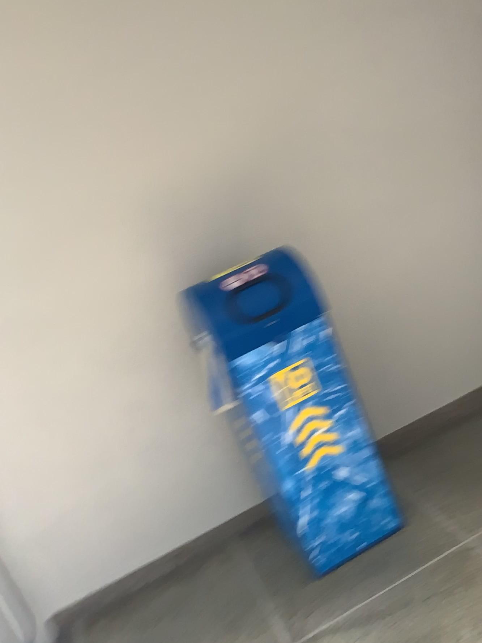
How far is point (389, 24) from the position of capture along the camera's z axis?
234 cm

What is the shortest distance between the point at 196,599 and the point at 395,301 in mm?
1443

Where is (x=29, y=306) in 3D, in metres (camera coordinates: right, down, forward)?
(-0.77, -0.05, 2.12)

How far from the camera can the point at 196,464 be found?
2.39 m

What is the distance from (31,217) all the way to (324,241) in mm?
1145

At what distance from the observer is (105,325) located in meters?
2.21

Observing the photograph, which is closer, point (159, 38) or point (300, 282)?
point (300, 282)

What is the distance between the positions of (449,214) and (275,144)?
85 cm

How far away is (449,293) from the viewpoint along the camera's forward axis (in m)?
2.60

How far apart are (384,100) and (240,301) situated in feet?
3.83

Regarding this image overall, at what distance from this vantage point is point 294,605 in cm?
194

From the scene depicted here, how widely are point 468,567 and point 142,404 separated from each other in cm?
127

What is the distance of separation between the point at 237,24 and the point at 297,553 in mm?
1997

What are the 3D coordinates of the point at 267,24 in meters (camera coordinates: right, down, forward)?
(0.10, -1.14, 2.22)

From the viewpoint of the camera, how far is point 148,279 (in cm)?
223

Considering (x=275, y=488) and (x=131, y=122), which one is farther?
(x=131, y=122)

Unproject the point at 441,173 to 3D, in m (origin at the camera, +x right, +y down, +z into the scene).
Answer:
(0.87, -0.64, 2.51)

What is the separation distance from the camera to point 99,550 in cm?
232

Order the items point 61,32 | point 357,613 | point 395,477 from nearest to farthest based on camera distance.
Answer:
point 357,613 < point 61,32 < point 395,477

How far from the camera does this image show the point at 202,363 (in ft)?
7.49

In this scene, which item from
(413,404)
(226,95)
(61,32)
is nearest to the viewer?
(61,32)

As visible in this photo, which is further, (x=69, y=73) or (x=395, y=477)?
(x=395, y=477)

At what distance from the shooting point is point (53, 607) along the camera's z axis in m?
2.29
